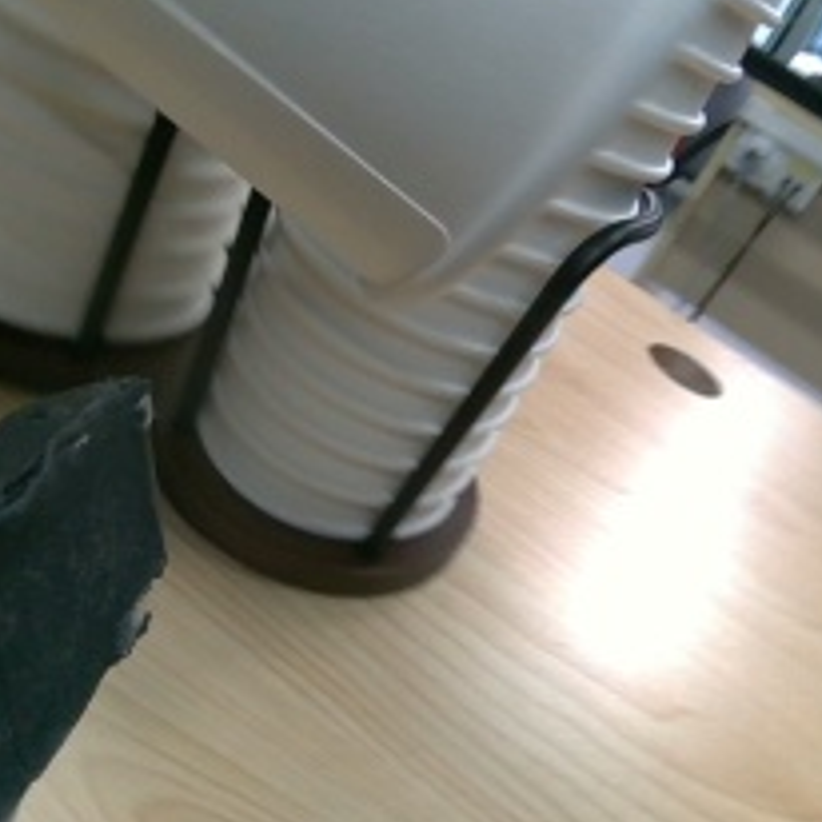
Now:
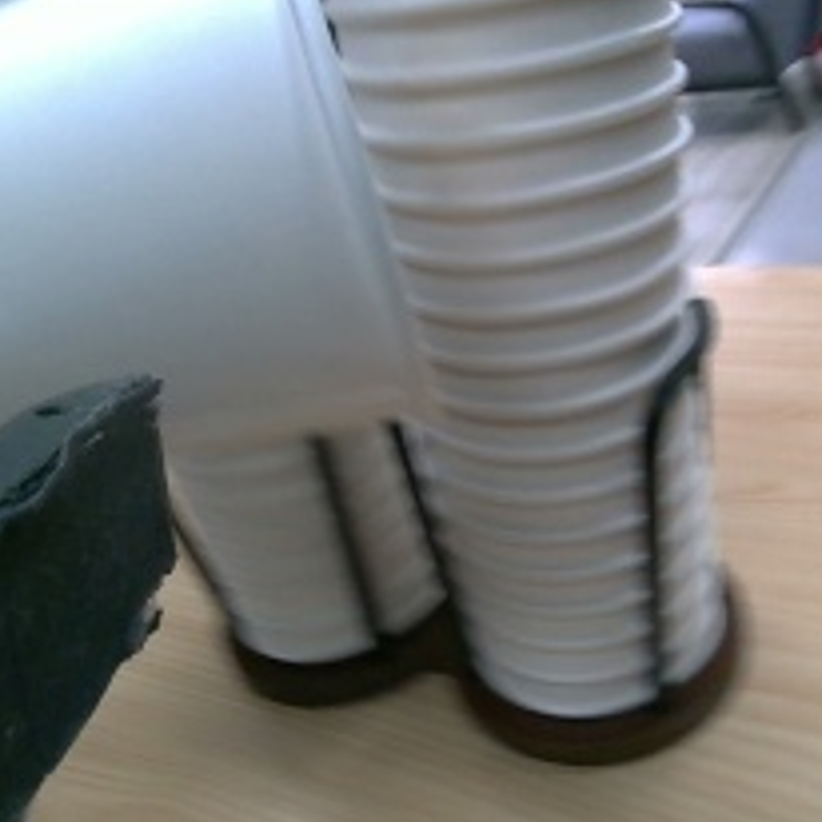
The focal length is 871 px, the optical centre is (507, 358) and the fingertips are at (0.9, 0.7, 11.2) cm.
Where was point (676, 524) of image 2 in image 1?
[489, 420]
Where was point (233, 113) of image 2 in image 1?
out of view
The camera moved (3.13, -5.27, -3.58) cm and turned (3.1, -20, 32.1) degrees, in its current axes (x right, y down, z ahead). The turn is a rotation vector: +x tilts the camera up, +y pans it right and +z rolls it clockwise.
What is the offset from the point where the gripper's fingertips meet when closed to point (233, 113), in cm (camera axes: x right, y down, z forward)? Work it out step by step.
Same point in image 1: out of view, so can't triangulate
Depth by eye ≈ 10.8 cm
Right of the camera = (x − centre x) × depth / focal length = (233 − 507) × 10.8 / 871 = -3.4 cm
Down from the camera = (y − centre y) × depth / focal length = (113 − 358) × 10.8 / 871 = -3.0 cm
From the fingertips = (right, down, depth) − fingertips = (-3.4, -3.0, 10.8) − (0.9, 0.7, 11.2) = (-4.3, -3.7, -0.4) cm
Between the fingers? no
